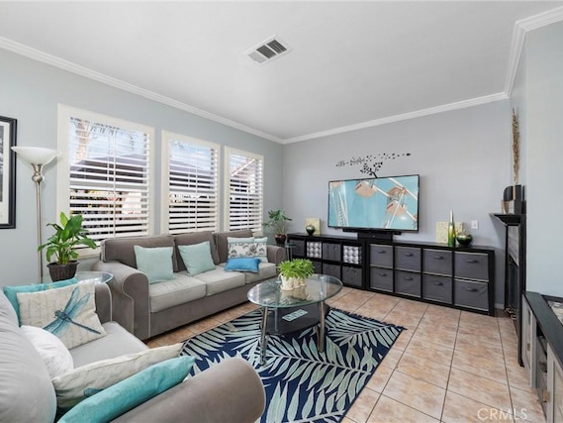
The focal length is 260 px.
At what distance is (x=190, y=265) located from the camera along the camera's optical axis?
3.14 m

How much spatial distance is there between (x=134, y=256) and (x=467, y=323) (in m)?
3.73

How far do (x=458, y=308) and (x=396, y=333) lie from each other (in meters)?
1.27

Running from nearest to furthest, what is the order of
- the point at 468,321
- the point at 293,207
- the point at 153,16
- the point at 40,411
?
the point at 40,411, the point at 153,16, the point at 468,321, the point at 293,207

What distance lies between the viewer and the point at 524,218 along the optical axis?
211cm

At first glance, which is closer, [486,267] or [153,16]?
[153,16]

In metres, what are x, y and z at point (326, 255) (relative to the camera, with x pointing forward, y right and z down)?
(4.45, 0.74, 0.73)

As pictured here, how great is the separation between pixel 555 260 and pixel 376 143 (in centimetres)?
283

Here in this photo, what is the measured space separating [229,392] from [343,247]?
11.7ft

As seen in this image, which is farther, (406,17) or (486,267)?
(486,267)

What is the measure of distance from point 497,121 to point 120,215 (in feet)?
15.8

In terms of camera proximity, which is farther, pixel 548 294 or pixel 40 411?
pixel 548 294

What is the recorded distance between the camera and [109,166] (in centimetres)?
292

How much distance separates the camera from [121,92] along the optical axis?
3012 mm

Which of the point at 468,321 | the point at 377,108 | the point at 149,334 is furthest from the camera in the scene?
the point at 377,108

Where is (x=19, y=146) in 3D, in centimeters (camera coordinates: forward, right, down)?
(229, -240, -60)

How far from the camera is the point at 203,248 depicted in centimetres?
336

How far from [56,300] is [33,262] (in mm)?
1276

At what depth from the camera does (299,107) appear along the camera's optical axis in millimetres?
3757

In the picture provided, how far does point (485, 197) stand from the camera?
3.53 meters

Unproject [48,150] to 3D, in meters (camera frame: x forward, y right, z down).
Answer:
(2.21, -2.04, -0.54)

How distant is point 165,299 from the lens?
246 cm

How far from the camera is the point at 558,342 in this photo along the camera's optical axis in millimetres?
1330
